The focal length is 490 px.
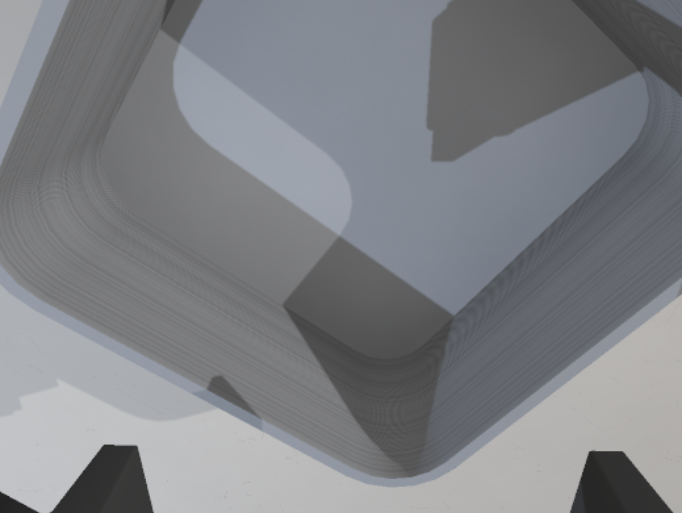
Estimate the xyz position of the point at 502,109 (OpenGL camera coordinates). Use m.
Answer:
(0.056, 0.051, -0.168)

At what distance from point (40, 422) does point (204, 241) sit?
0.147 metres

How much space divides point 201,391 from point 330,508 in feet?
0.548

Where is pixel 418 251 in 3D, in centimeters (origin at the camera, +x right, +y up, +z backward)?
(3.1, 0.2, -19.5)

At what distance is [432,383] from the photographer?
0.192 meters

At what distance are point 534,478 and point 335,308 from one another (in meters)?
0.152

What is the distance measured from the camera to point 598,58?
16.0 centimetres

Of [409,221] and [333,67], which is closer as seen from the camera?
[333,67]

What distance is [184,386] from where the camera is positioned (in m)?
0.148

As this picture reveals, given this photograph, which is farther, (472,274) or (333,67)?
(472,274)

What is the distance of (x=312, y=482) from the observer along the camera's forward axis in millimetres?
265

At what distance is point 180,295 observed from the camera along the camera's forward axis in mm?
173

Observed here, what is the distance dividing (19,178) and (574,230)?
17.5 cm

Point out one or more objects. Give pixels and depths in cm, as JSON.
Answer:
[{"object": "bin", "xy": [373, 176], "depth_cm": 18.1}]

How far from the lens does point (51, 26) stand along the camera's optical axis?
4.07 inches

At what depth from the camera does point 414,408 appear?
0.620 feet

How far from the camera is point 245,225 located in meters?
0.192
